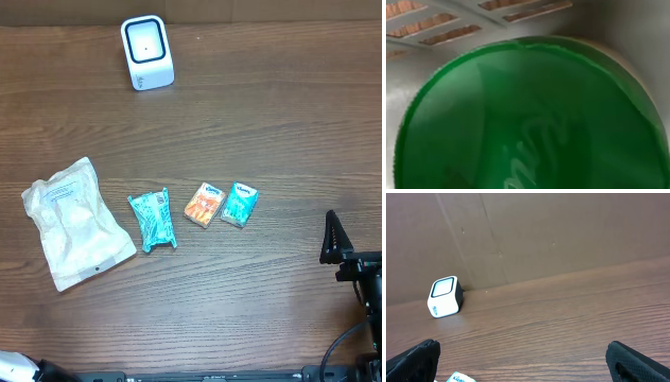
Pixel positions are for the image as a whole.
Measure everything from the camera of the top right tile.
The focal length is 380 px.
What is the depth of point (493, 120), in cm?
8.5
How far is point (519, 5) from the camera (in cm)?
12.8
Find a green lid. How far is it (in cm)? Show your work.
Position in the image: (534, 163)
Endpoints: (395, 155), (669, 155)
Apparent size = 669 - 395 = 274 px
Real size ~ 6.3 cm
Distance = focal length * real size / apparent size = 380 * 6.3 / 274 = 8.7 cm
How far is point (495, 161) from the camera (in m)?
0.086
